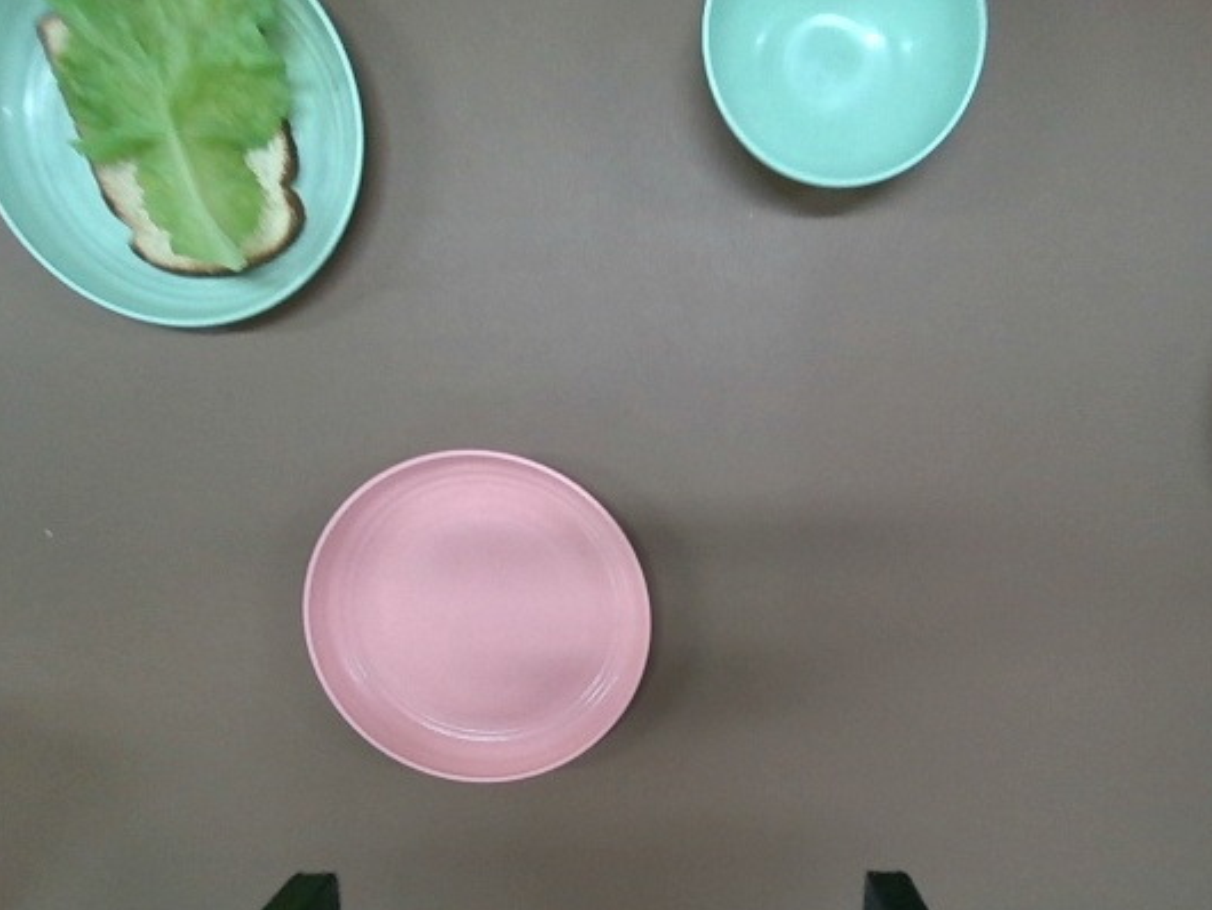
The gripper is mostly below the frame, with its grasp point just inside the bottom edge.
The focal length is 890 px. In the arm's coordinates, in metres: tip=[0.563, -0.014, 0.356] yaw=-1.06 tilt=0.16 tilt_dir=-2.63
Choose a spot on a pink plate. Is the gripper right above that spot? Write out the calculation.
Pink plate: at (474, 593)
Where the gripper would land: (642, 507)
Offset right in the picture ≈ -0.101 m
Offset up in the picture ≈ -0.049 m
Picture right, in the arm's axes = (cos(yaw), sin(yaw)) = (cos(-1.06), sin(-1.06)) = (0.489, -0.872)
Picture up, in the arm's axes = (-sin(yaw), cos(yaw)) = (0.872, 0.489)
Move = offset right * picture right + offset up * picture up = -0.101 * (0.489, -0.872) + (-0.049) * (0.872, 0.489) = (-0.092, 0.064) m
Target = tip + move = (0.563, -0.014) + (-0.092, 0.064) = (0.471, 0.050) m
Distance to move = sqrt((-0.092)^2 + 0.064^2) = 0.112 m
Lined up (within 0.02 m)? 0.112 >= 0.02, so no
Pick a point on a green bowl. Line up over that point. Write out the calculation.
Green bowl: at (840, 90)
Where the gripper would land: (642, 507)
Offset right in the picture ≈ 0.108 m
Offset up in the picture ≈ 0.219 m
Picture right, in the arm's axes = (cos(yaw), sin(yaw)) = (cos(-1.06), sin(-1.06)) = (0.489, -0.872)
Picture up, in the arm's axes = (-sin(yaw), cos(yaw)) = (0.872, 0.489)
Move = offset right * picture right + offset up * picture up = 0.108 * (0.489, -0.872) + 0.219 * (0.872, 0.489) = (0.244, 0.013) m
Target = tip + move = (0.563, -0.014) + (0.244, 0.013) = (0.807, -0.001) m
Distance to move = sqrt(0.244^2 + 0.013^2) = 0.244 m
Lined up before moving (within 0.02 m)? 0.244 >= 0.02, so no
